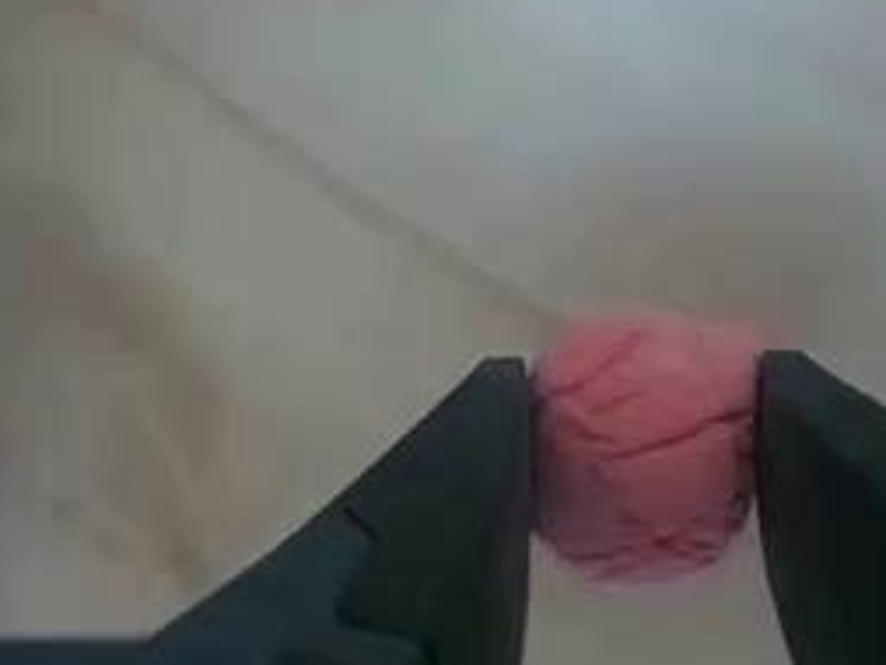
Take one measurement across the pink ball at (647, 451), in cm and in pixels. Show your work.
True span ≈ 2.4 cm
Opposite edges: (647, 313), (647, 582)
Span in pixels = 582 - 313 = 269 px
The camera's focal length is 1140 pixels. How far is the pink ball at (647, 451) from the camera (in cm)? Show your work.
Depth = focal length * true span / span in pixels = 1140 * 2.4 / 269 = 10.2 cm
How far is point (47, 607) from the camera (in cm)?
13.3
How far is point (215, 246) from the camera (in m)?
0.129
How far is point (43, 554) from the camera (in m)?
0.133
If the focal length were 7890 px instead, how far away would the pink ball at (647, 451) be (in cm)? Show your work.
Depth = focal length * true span / span in pixels = 7890 * 2.4 / 269 = 70.4 cm
